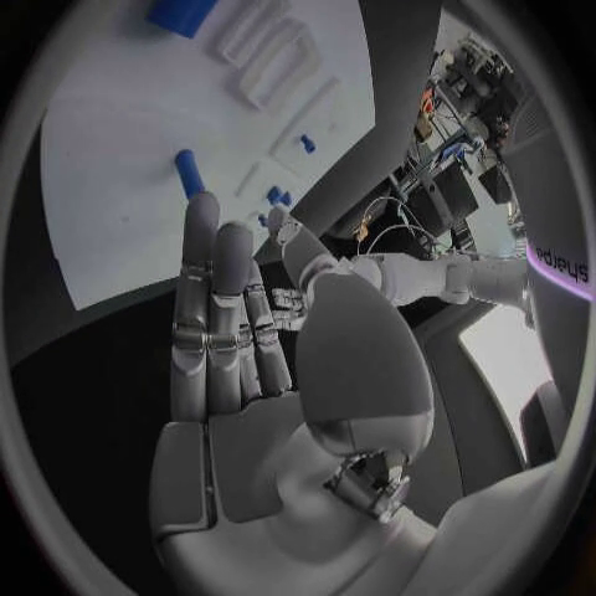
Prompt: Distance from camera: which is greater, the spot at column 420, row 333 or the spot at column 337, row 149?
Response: The more distant is the spot at column 420, row 333.

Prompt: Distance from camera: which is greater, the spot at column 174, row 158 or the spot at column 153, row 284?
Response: The more distant is the spot at column 153, row 284.

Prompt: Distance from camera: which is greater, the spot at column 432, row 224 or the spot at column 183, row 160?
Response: The more distant is the spot at column 432, row 224.

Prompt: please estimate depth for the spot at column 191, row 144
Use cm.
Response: Roughly 10.7 cm.

